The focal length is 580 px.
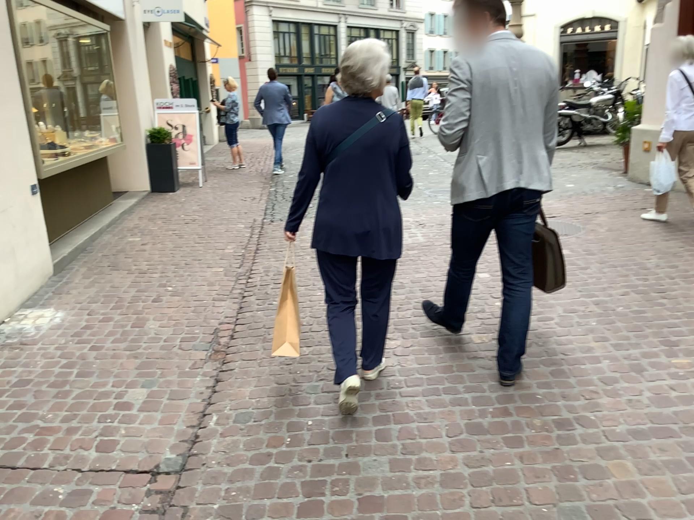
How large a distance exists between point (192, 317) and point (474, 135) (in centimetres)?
230

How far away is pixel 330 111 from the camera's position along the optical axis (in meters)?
2.45

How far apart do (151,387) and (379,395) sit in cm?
118

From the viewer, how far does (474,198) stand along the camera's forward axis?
2590 mm

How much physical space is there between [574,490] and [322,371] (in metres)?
1.41

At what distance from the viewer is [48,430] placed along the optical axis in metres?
2.58

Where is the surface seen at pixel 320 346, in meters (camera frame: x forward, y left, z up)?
(3.41, 0.13, -0.51)

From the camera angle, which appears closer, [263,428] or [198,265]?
[263,428]

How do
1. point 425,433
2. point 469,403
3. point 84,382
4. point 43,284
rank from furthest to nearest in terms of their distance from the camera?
point 43,284 → point 84,382 → point 469,403 → point 425,433

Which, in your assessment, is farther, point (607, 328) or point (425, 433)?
point (607, 328)

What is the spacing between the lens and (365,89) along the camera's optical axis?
2.34 meters

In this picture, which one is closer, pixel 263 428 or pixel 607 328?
pixel 263 428

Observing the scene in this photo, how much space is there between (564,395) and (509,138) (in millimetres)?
1175

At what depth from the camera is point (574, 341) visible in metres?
3.08

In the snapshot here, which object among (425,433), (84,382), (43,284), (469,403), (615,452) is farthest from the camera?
(43,284)

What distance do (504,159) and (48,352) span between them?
2736mm

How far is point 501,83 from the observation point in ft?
7.93

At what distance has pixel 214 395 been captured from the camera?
2883 mm

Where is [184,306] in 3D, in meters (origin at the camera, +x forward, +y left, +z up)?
(4.06, 1.11, -0.32)

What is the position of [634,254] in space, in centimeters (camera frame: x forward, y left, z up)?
(440, -224, 4)

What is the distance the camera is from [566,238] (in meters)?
4.92

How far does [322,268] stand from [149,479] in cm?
111

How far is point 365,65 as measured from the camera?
2.27 m
